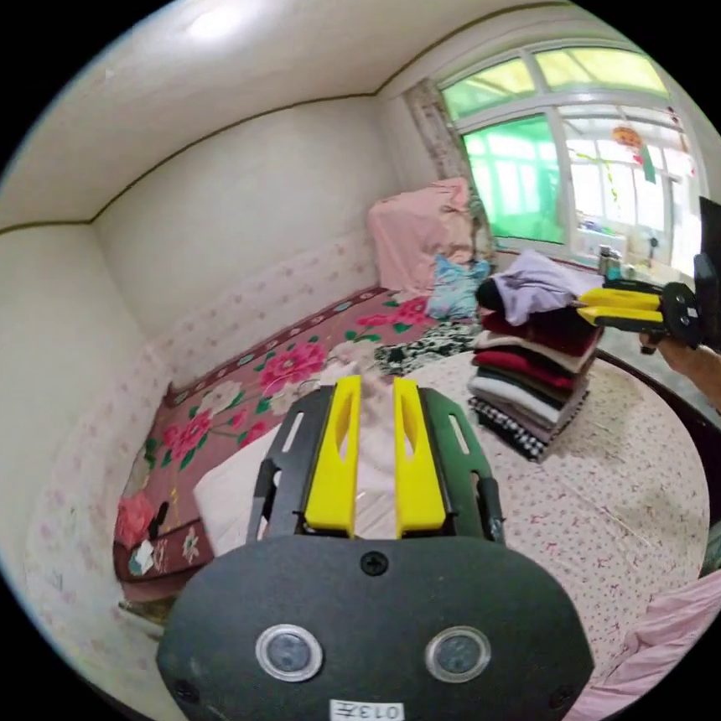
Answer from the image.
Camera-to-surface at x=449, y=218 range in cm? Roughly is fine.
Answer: 137
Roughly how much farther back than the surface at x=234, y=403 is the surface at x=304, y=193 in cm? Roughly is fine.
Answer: 27
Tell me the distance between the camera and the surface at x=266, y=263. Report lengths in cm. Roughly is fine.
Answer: 188
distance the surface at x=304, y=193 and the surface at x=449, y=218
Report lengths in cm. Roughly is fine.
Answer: 123
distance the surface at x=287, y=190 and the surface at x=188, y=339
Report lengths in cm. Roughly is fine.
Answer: 155
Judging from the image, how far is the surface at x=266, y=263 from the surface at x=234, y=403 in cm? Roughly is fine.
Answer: 120
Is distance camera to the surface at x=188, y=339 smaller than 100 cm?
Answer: no
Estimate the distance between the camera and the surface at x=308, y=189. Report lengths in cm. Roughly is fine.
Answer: 172
